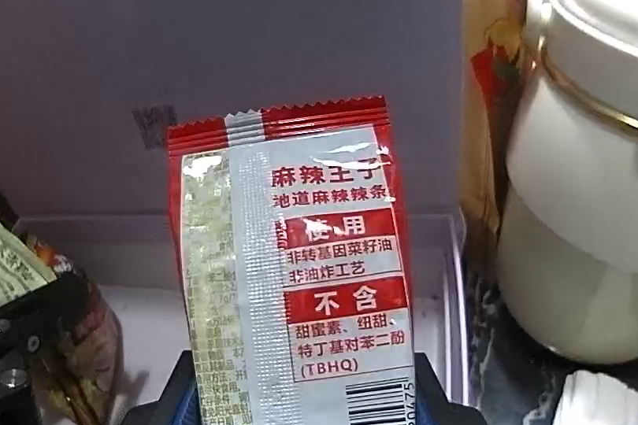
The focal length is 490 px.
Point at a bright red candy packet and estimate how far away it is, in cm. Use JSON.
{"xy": [285, 204], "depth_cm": 10.9}
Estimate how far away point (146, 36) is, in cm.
15.0
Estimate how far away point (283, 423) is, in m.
0.096
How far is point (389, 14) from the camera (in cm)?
13.3
